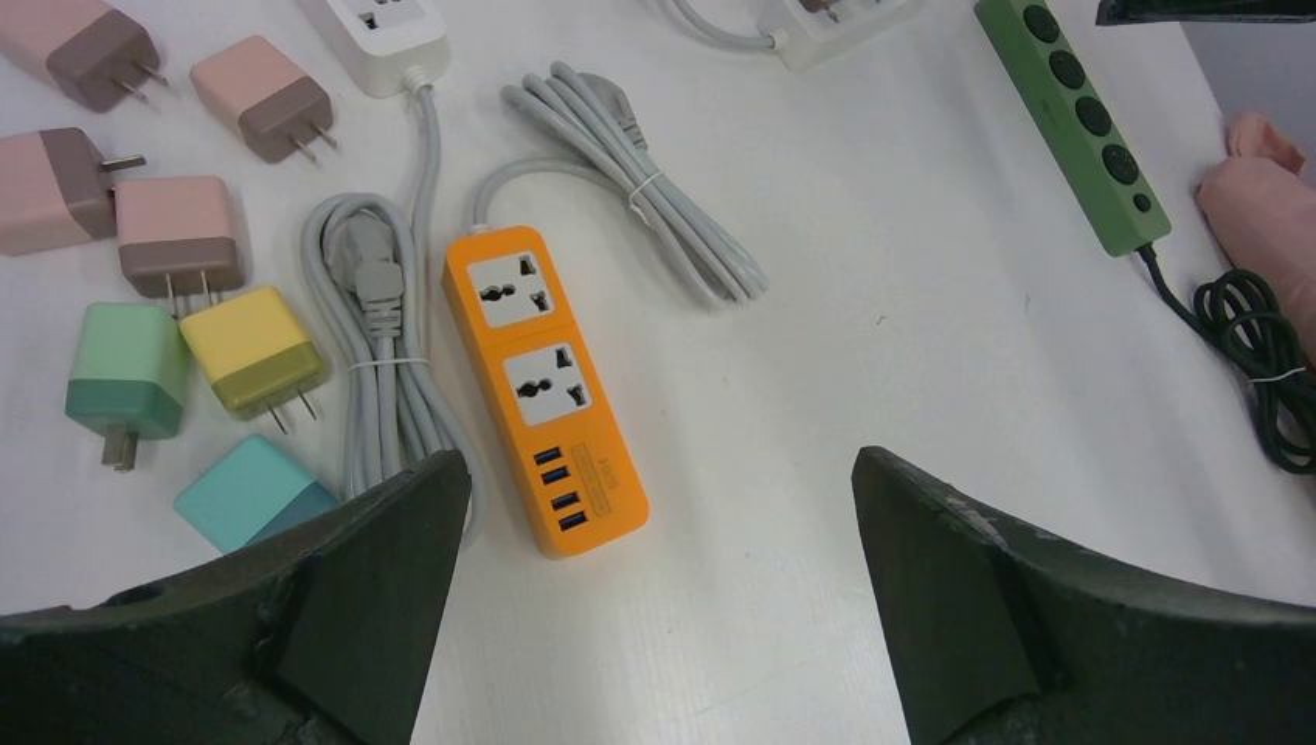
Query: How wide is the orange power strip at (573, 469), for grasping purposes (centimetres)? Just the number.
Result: 5.0
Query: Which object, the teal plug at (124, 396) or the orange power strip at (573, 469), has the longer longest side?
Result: orange power strip
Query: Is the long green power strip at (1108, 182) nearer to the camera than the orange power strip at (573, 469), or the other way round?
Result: orange power strip
